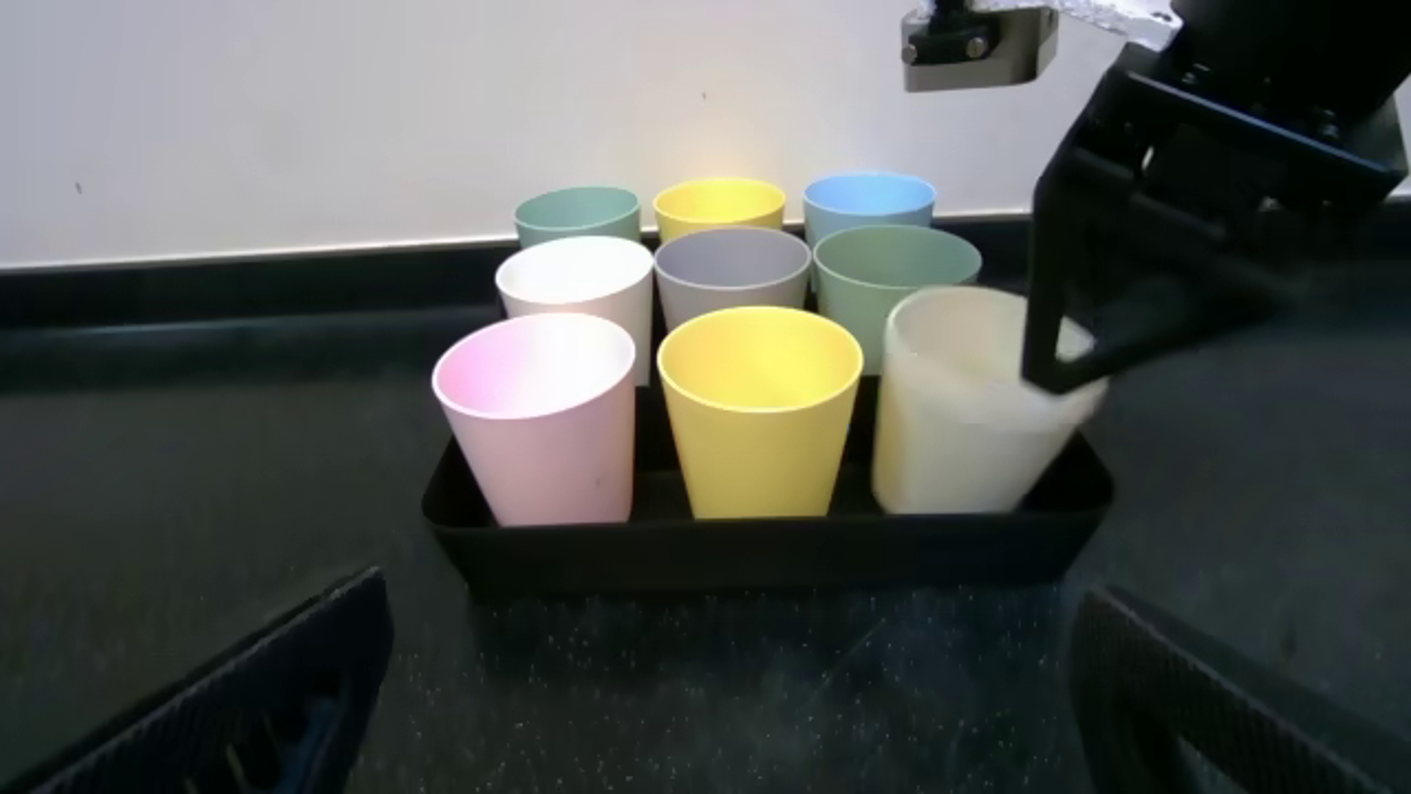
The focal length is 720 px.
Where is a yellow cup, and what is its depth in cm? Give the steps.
Location: (761, 362)
Edge pixels: (759, 307), (759, 514)
Span in the image = 514 − 307 = 207 px
Actual span ≈ 8.6 cm
Depth = focal length × actual span ÷ span in the image = 720 × 8.6 ÷ 207 = 29.9 cm
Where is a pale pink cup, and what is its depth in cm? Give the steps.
Location: (532, 378)
Edge pixels: (534, 316), (534, 523)
Span in the image = 523 − 316 = 207 px
Actual span ≈ 8.6 cm
Depth = focal length × actual span ÷ span in the image = 720 × 8.6 ÷ 207 = 29.9 cm
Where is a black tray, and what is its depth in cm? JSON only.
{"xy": [664, 552], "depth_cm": 27.0}
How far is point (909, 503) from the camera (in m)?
0.29
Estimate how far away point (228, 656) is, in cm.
7.1
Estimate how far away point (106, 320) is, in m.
0.54
